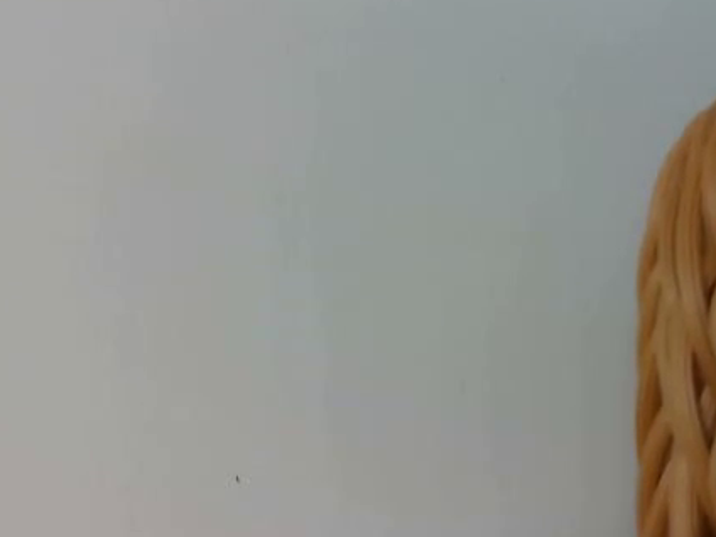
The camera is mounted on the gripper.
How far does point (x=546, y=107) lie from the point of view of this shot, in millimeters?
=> 247 millimeters
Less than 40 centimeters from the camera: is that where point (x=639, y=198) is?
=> Yep
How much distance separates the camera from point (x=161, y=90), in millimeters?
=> 215 millimeters
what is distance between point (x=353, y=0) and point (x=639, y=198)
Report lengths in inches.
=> 3.3 inches
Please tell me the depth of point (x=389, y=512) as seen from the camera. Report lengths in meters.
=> 0.221 meters
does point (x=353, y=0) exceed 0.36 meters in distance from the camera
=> Nope
